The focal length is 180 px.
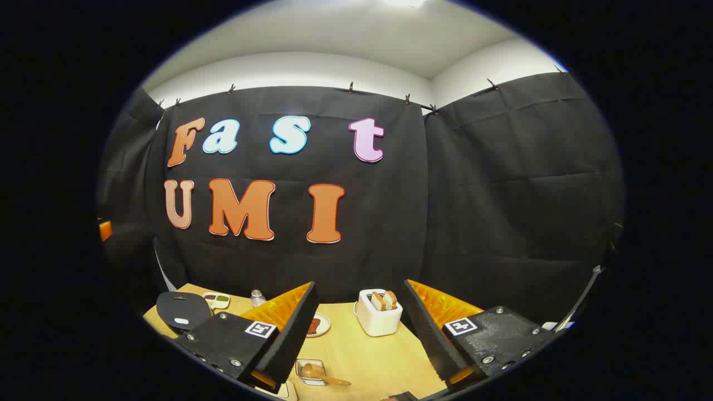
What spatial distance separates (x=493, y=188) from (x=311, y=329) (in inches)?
39.29

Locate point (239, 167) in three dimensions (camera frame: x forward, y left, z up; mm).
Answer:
(699, 563, 199)

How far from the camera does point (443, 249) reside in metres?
0.80

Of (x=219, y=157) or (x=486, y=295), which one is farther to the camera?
(x=219, y=157)

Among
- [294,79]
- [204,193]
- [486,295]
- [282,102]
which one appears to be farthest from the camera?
[294,79]

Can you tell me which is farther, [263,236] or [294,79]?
[294,79]

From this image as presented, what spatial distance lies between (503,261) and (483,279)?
0.432ft

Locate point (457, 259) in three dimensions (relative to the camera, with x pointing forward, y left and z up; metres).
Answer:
(0.718, -0.470, -0.294)

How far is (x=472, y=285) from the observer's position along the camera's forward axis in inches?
23.72

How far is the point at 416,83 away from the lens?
1493mm

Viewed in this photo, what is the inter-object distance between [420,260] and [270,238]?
80.3 centimetres

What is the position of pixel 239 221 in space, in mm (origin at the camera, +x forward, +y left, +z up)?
(708, 562, -92)

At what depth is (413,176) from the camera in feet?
3.00

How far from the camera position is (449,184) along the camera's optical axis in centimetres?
82.4

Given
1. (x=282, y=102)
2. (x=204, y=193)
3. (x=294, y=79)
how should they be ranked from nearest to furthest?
(x=204, y=193), (x=282, y=102), (x=294, y=79)

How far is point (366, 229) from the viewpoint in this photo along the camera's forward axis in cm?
85.6

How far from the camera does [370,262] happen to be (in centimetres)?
86.3

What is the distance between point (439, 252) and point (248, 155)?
1095 mm

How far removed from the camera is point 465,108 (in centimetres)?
70.6

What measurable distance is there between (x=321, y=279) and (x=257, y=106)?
3.572 ft

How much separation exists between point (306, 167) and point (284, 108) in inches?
15.88

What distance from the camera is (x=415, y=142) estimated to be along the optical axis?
0.93 meters
